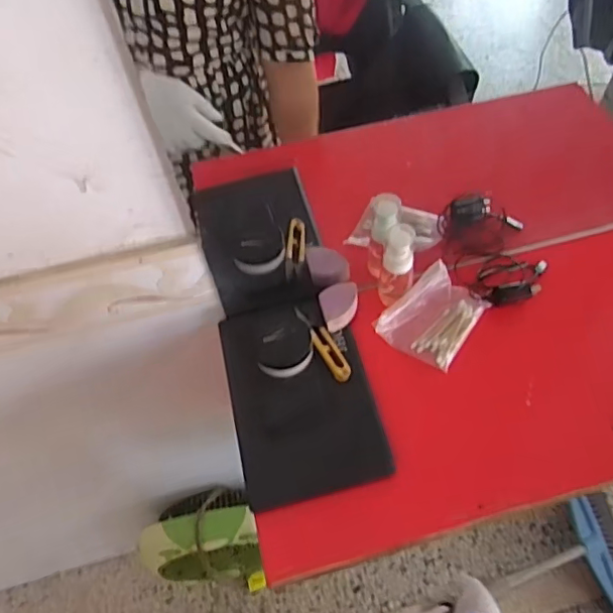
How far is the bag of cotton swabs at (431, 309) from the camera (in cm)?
66.5
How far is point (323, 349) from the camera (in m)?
0.64
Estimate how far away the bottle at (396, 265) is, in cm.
65.1
